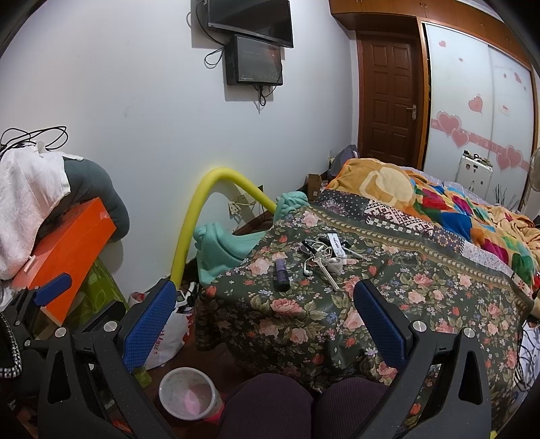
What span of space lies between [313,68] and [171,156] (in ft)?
4.924

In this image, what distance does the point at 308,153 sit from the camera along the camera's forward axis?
70.96 inches

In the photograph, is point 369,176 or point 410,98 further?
point 410,98

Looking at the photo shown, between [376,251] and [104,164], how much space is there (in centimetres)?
99.0

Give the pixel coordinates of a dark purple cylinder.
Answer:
(280, 276)

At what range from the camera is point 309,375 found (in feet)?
1.094

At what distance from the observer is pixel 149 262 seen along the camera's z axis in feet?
2.991

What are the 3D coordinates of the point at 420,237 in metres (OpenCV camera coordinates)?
(0.481, 0.045, 0.504)

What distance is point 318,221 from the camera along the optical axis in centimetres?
65.6

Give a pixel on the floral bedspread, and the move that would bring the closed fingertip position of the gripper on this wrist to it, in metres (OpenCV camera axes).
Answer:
[303,314], offset (0.076, 0.134, 0.232)

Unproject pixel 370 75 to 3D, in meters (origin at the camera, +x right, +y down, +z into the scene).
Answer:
(1.437, -1.978, 1.992)

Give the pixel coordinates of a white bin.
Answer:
(189,397)

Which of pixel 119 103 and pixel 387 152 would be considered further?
pixel 387 152

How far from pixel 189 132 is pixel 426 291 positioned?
1.082 metres

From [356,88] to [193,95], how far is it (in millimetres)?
2457

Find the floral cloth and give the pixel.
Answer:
(421, 293)

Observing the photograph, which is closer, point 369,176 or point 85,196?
point 85,196

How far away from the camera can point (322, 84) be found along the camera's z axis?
5.331 feet

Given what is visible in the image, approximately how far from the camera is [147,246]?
0.883 meters

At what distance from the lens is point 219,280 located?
0.460 meters

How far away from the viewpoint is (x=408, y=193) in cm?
66.9
